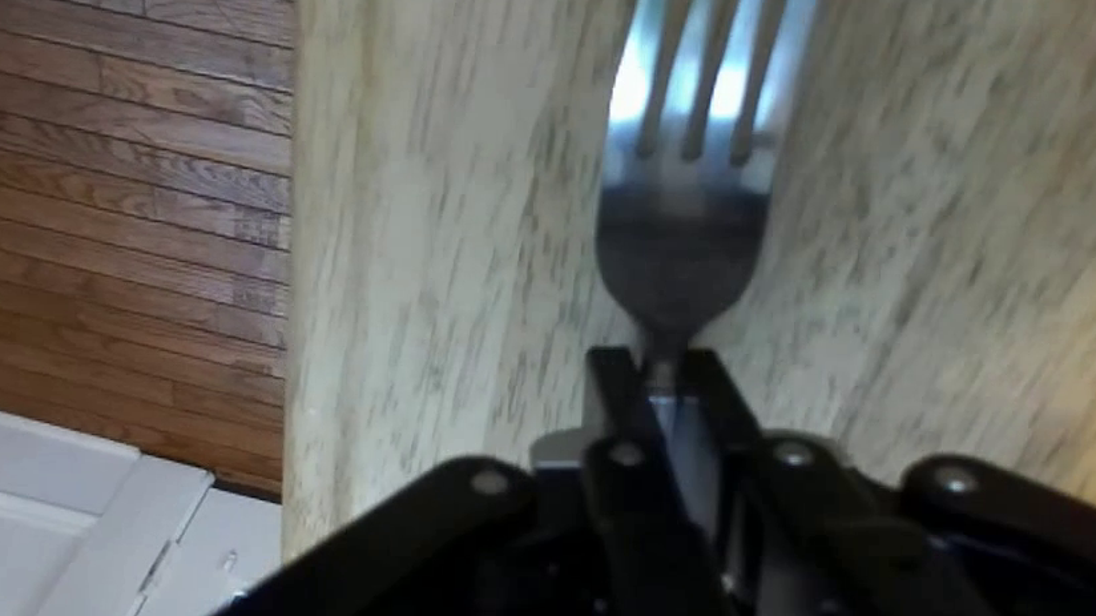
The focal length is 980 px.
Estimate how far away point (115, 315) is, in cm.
155.7
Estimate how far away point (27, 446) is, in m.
1.725
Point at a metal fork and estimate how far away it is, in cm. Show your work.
Pixel: (684, 201)
Opposite edges: (612, 97), (783, 138)
Span in the image = sqrt((783 - 612)^2 + (138 - 97)^2) = 176 px
Physical span ≈ 2.7 cm
Depth = focal length * physical span / span in the image = 980 * 2.7 / 176 = 15.0 cm
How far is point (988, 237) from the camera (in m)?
0.159
